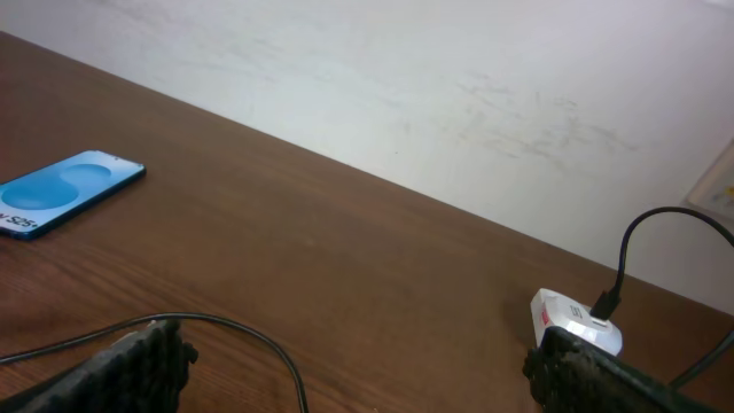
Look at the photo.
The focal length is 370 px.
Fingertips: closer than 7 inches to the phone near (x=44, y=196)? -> No.
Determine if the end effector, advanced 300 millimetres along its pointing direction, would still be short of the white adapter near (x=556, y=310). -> No.
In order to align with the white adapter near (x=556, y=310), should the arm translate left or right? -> Right.
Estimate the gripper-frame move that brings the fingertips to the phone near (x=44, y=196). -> Left by 12.0 inches, then down by 2.6 inches, then forward by 9.7 inches.
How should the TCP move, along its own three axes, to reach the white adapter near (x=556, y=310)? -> Right by 7.1 inches, then down by 6.4 inches, then forward by 8.1 inches.
